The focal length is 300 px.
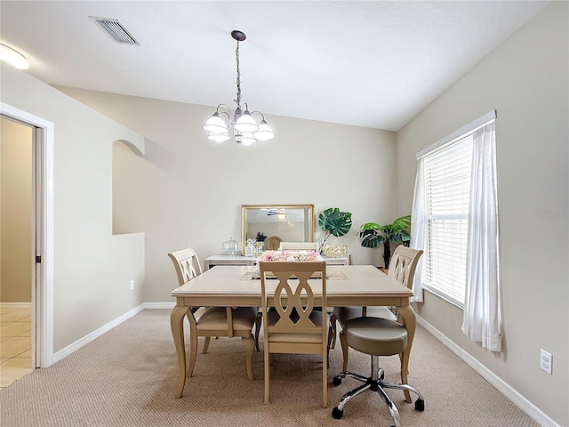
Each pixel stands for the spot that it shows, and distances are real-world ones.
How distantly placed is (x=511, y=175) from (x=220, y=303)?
2214 mm

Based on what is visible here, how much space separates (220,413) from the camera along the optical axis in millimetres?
1969

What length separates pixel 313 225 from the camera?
4.33m

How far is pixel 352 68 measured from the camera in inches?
107

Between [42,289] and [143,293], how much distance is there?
178cm

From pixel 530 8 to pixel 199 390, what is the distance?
3.34 metres

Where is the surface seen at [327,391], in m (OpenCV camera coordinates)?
(0.31, 1.29, 2.17)

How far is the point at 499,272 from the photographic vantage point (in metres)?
2.19

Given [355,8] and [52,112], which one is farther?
[52,112]

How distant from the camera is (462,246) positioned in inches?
109

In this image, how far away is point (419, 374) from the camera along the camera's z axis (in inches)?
96.3

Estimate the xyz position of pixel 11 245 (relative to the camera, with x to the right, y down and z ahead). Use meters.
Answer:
(-3.90, 0.46, 4.27)

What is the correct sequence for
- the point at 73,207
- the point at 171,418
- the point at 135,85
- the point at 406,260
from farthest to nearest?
1. the point at 135,85
2. the point at 73,207
3. the point at 406,260
4. the point at 171,418

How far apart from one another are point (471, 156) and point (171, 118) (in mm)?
3823

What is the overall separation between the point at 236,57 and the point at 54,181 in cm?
202

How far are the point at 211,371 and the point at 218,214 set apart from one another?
2295mm

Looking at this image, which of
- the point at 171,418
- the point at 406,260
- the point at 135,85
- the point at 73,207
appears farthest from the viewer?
the point at 135,85

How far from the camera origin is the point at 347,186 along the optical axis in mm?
4383

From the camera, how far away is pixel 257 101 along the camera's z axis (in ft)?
12.8

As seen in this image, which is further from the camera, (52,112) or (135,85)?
(135,85)

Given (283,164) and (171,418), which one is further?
(283,164)

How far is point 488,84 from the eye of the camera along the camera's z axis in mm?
2303

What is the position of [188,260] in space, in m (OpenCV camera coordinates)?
(-0.90, 0.44, 2.81)
